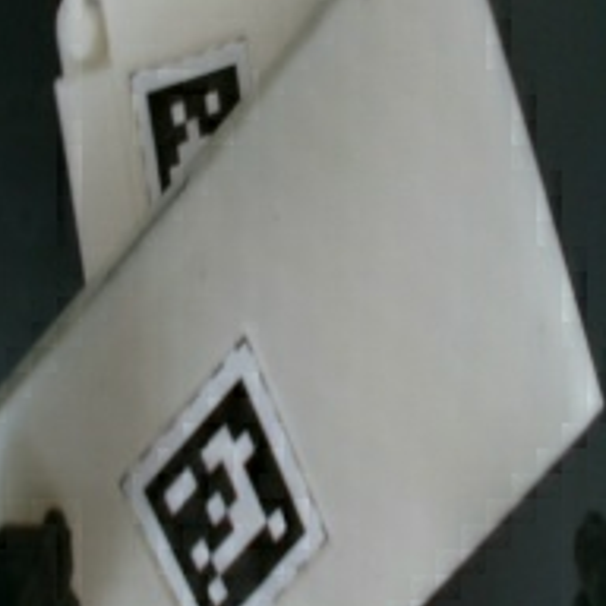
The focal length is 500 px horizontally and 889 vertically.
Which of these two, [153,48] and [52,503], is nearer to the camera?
[52,503]

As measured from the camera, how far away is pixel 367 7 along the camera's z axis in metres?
0.078

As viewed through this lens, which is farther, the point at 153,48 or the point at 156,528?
the point at 153,48

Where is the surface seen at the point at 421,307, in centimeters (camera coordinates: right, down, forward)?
(2.0, 0.0, 8.5)

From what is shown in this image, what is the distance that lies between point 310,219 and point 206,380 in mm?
23

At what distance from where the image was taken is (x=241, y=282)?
8.0cm

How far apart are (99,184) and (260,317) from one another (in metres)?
0.048

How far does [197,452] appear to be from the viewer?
0.083 meters

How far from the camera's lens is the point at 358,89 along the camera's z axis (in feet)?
0.261

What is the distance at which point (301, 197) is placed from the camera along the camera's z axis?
0.080m

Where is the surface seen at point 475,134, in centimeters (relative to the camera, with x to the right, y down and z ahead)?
(2.8, -1.6, 8.3)

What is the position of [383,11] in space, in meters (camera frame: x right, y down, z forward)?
(0.013, -0.026, 0.079)

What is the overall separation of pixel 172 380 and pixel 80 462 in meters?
0.015

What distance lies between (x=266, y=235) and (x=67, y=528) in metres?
0.038

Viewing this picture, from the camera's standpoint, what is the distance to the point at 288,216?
80mm

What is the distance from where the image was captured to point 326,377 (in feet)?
0.277

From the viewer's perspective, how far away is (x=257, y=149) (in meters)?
0.078

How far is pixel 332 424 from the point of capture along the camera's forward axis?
0.281ft

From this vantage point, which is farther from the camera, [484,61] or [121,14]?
[121,14]

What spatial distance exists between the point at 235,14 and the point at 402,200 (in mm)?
47

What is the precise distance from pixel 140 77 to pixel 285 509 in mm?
60
